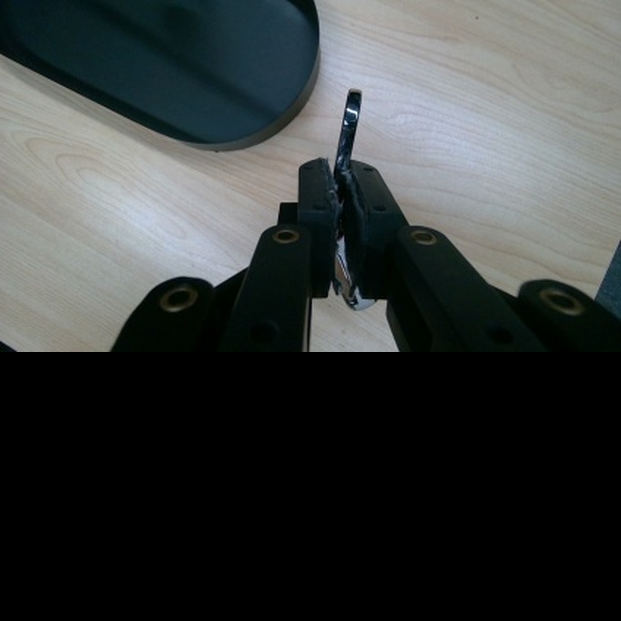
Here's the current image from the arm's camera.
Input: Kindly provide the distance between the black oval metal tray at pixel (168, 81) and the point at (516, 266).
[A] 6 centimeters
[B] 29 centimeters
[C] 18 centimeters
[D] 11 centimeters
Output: [B]
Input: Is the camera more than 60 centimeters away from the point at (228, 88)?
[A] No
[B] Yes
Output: [A]
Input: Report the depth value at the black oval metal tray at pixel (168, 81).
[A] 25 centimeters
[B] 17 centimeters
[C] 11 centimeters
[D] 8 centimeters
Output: [A]
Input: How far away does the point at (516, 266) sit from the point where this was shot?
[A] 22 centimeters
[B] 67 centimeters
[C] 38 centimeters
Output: [A]
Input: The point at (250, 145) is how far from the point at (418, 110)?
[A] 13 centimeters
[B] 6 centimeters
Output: [A]
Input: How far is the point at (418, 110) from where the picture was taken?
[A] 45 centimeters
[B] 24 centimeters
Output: [B]
